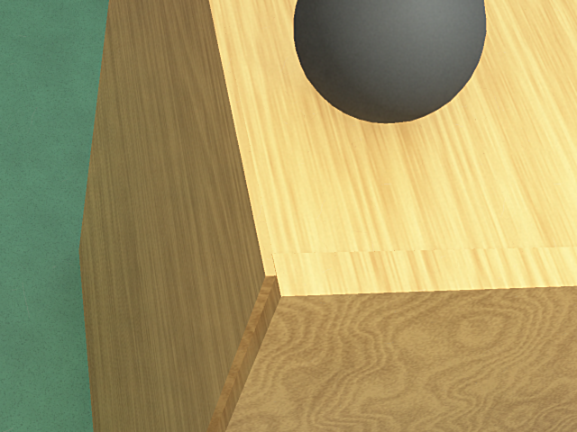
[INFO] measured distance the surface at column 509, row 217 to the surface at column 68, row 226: 63.1 centimetres
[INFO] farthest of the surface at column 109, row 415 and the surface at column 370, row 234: The surface at column 109, row 415
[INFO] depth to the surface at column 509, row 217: 35.7 centimetres
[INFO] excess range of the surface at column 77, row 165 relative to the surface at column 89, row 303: 14.3 centimetres
